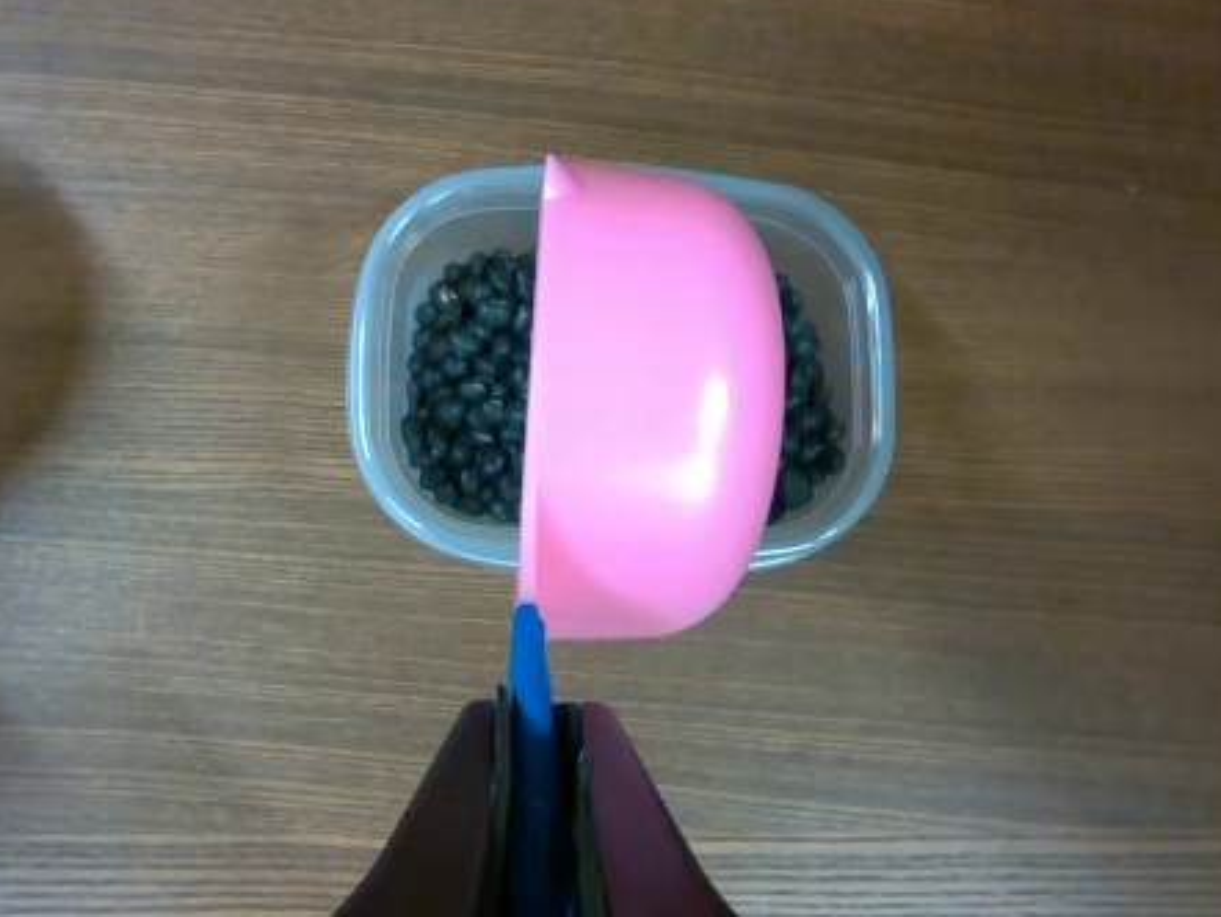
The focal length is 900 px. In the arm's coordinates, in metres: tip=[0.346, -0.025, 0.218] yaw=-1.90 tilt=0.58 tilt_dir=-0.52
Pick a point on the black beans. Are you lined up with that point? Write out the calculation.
Black beans: pixel (462, 399)
Where the gripper would land: (465, 603)
Offset right in the image ≈ -0.004 m
Offset up in the image ≈ 0.066 m
Image right, in the arm's axes = (cos(yaw), sin(yaw)) = (cos(-1.90), sin(-1.90)) = (-0.323, -0.946)
Image up, in the arm's axes = (-sin(yaw), cos(yaw)) = (0.946, -0.323)
Move = offset right × image right + offset up × image up = -0.004 × (-0.323, -0.946) + 0.066 × (0.946, -0.323) = (0.064, -0.018) m
Target = tip + move = (0.346, -0.025) + (0.064, -0.018) = (0.410, -0.043) m
Distance to move = √(0.064² + (-0.018)²) = 0.066 m
Lined up (within 0.02 m)? 0.066 ≥ 0.02, so no
